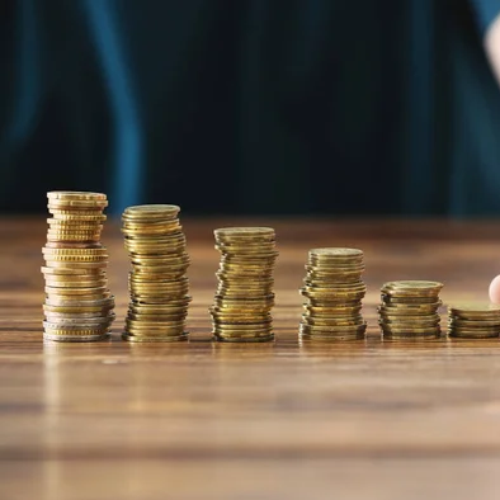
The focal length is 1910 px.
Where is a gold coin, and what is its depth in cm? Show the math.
Location: (76, 338)
Edges: (42, 338), (109, 336)
Size in the image = √((109 − 42)² + (338 − 336)²) = 67 px
Physical size ≈ 2.5 cm
Depth = focal length × physical size ÷ size in the image = 1910 × 2.5 ÷ 67 = 71.3 cm
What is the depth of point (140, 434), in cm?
56.8
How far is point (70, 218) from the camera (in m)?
0.72
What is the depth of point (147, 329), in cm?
71.2
